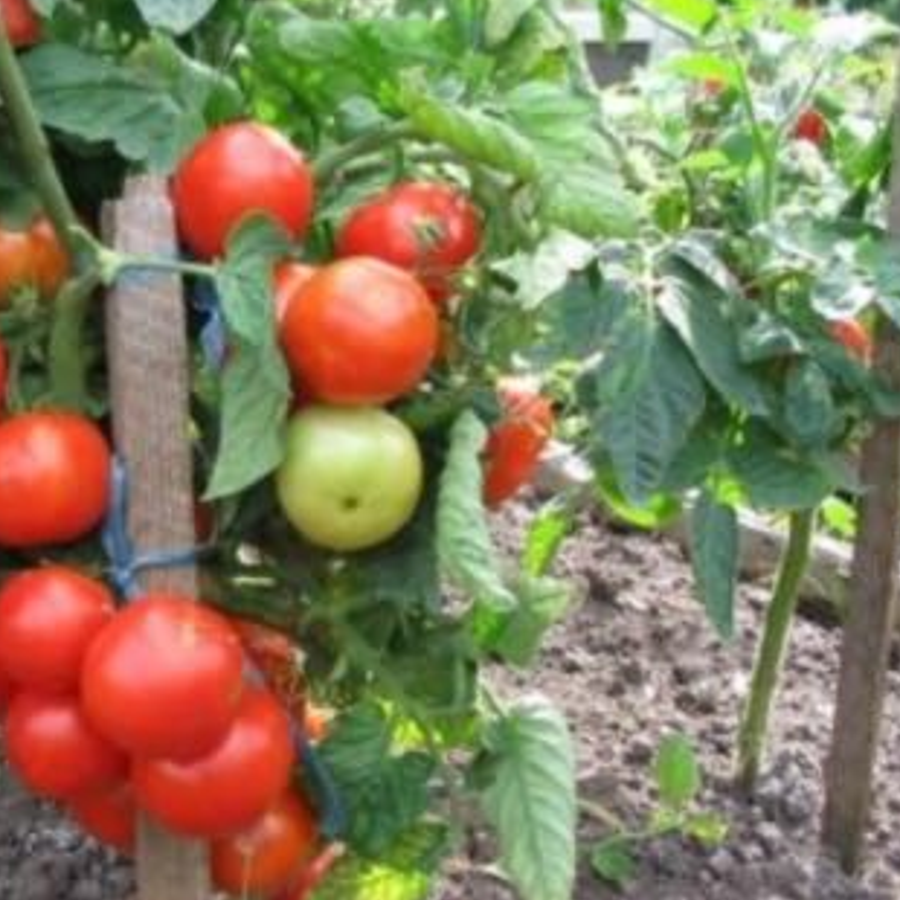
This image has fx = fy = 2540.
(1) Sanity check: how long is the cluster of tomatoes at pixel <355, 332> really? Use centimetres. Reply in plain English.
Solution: The overall length of the cluster of tomatoes at pixel <355, 332> works out to 16.6 centimeters.
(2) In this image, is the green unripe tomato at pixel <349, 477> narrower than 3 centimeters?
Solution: no
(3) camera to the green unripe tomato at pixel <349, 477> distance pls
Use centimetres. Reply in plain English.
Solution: Looking through the camera, the green unripe tomato at pixel <349, 477> is about 105.3 centimeters away.
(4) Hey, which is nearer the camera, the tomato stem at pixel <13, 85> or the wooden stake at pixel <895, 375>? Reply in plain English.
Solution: When the tomato stem at pixel <13, 85> and the wooden stake at pixel <895, 375> are compared by distance to the camera, the closer is the tomato stem.
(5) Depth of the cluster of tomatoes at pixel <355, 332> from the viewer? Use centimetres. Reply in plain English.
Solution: The range from the camera to the cluster of tomatoes at pixel <355, 332> is 103.0 centimeters.
